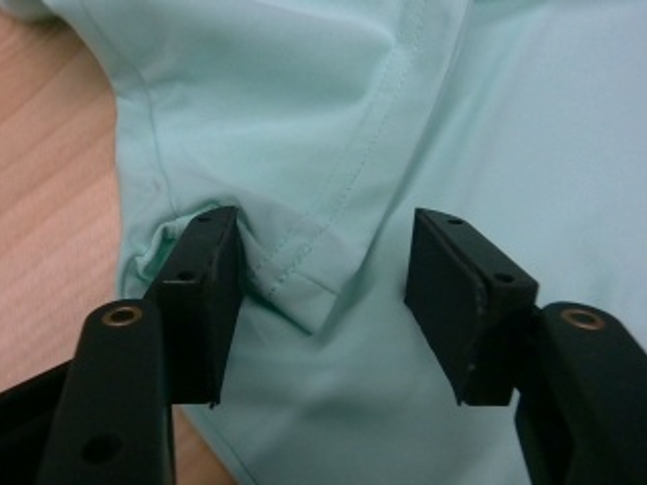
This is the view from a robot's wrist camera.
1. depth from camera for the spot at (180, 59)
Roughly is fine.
Somewhere near 11 centimeters.
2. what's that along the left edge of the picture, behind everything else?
it's a light brown surface with a wood grain, likely a tabletop.
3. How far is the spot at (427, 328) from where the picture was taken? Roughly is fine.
9 centimeters.
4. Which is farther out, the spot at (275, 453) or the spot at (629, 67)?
I think the spot at (629, 67).
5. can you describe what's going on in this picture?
a black two-fingered gripper is open over a pale mint green garment with stitched hems. the fabric is lying on a light wood-grain surface, which shows along the left side. one finger is up against a folded part of the fabric.
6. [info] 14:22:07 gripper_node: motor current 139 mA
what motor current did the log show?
139 mA
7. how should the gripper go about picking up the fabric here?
pinch a raised fold or hem gently and lift slowly so the fabric doesn't slip or bunch up.
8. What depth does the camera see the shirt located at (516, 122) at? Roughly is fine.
12 centimeters from the camera.
